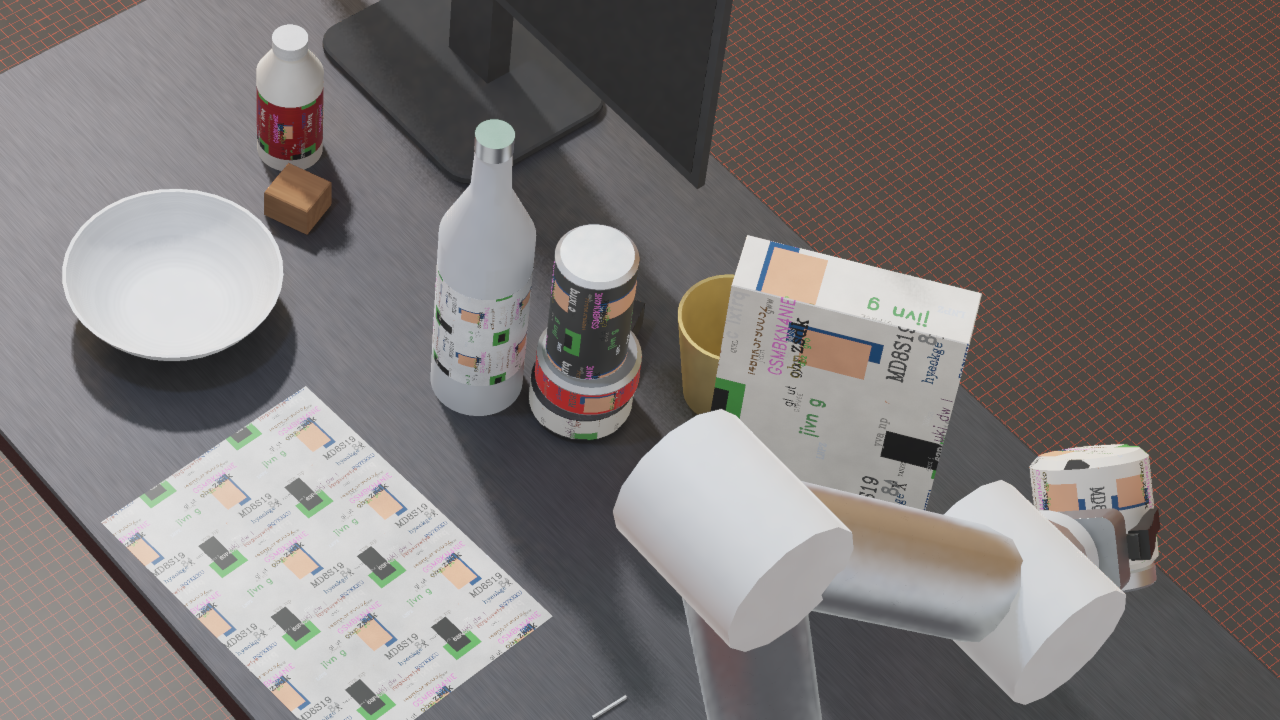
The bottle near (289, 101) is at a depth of 2.75 m.
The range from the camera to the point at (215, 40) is 2.90 m.
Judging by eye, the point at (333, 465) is 2.63 m from the camera.
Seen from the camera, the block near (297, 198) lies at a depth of 2.76 m.
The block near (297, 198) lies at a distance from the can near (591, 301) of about 0.35 m.
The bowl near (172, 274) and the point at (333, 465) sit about 0.24 m from each other.
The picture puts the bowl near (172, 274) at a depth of 2.73 m.
